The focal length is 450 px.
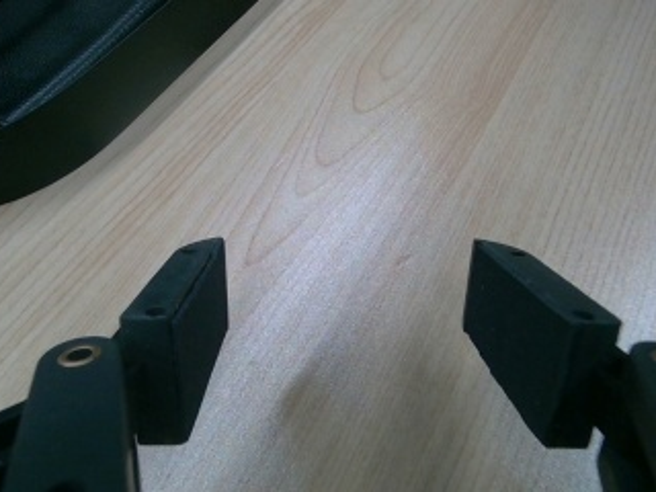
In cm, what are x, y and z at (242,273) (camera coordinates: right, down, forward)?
(-2.8, 0.9, 14.4)

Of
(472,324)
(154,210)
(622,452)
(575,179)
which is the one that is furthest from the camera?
(154,210)

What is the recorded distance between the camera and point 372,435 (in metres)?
0.113

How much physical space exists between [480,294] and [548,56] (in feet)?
0.424

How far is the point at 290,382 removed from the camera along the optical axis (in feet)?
0.403

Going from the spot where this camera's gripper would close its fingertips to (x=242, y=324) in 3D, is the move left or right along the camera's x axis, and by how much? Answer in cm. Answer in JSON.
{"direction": "left", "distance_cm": 3.0}

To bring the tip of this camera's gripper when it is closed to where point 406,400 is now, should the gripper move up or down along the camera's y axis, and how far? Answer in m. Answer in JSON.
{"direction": "down", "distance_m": 0.032}

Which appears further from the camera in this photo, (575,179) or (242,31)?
(242,31)

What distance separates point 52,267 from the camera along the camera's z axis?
15.7cm

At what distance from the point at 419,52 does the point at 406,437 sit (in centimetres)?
15.3

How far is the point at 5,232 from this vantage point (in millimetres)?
170

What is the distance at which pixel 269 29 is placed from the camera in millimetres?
217

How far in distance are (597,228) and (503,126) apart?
4.9 cm

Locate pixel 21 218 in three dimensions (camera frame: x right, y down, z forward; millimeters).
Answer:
(-125, -11, 174)

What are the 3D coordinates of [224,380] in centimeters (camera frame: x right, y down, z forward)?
(-3.0, 3.8, 12.6)

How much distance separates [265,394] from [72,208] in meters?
0.113

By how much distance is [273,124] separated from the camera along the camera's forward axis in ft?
0.591

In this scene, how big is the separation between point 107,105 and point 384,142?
0.381ft

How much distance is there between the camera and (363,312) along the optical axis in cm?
13.1

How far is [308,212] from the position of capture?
15.3cm

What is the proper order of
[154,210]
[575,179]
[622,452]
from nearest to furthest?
1. [622,452]
2. [575,179]
3. [154,210]

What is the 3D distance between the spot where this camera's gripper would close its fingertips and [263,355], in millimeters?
36

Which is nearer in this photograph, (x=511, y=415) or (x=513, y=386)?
(x=513, y=386)

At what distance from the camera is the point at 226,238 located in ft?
0.500

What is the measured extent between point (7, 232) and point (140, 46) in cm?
9.4

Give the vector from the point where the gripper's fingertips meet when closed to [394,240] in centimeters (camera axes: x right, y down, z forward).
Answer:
(1.7, -0.9, 2.8)

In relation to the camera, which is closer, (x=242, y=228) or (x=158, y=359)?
(x=158, y=359)
